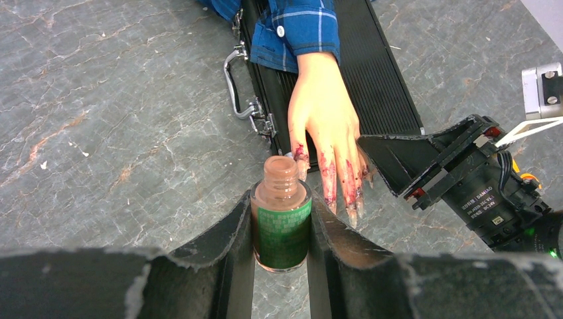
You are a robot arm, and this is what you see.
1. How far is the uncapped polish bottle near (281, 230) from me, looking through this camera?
11.1 cm
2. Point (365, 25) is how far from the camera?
42.5 cm
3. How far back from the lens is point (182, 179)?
37.7 cm
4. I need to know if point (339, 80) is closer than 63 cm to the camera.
yes
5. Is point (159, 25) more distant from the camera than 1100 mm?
no
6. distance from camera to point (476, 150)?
22.9 cm
